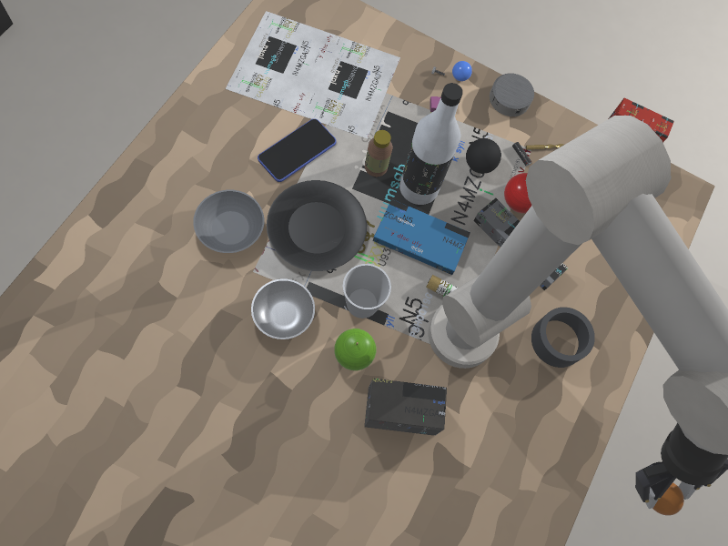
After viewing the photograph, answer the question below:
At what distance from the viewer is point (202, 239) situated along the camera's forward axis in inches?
46.70

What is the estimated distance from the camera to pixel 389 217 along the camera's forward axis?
1244 mm

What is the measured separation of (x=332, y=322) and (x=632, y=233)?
0.641 metres

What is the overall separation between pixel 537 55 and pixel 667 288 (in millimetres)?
1891

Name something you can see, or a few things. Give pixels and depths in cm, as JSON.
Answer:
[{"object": "bowl", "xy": [283, 308], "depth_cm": 118.1}, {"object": "plate", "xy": [317, 226], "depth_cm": 124.3}]

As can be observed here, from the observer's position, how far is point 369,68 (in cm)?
138.4

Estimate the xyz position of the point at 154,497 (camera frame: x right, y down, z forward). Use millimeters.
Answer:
(-326, 349, 1056)

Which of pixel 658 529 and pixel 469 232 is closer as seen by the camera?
pixel 469 232

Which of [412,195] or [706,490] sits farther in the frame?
[706,490]

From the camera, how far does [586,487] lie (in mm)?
1123

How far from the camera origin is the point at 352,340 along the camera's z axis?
1110 mm

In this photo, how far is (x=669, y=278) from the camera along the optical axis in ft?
2.093

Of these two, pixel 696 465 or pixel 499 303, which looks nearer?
pixel 696 465

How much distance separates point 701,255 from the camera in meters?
2.119

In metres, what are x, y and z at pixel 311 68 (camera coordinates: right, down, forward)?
(-0.106, -0.412, 1.371)

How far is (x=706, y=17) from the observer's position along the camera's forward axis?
97.49 inches

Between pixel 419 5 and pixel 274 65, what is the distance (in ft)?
3.905

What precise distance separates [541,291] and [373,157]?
393 millimetres
